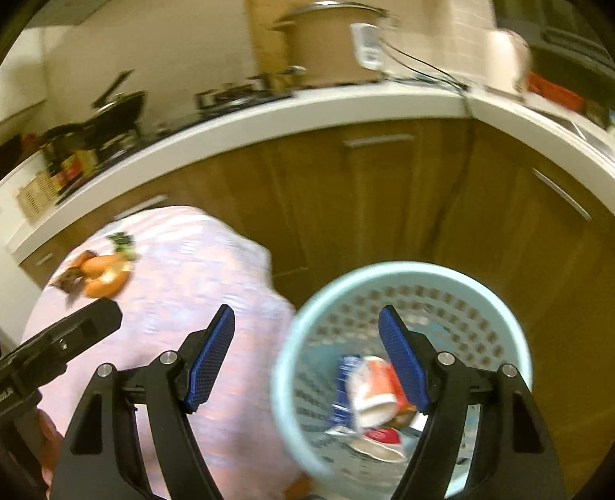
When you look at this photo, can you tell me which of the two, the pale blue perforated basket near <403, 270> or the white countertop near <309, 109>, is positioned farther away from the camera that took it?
the white countertop
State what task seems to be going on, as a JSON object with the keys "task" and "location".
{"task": "apparently putting trash into a basket or picking it out", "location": "kitchen"}
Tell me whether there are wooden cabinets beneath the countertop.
Yes, there are brown wooden cabinets beneath the countertop.
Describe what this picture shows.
Black grippers with blue pads are held in a kitchen with wooden cabinets and a curved white counter, near a cloth-covered surface with orange items on it and a pale blue perforated basket holding crumpled wrappers and scraps.
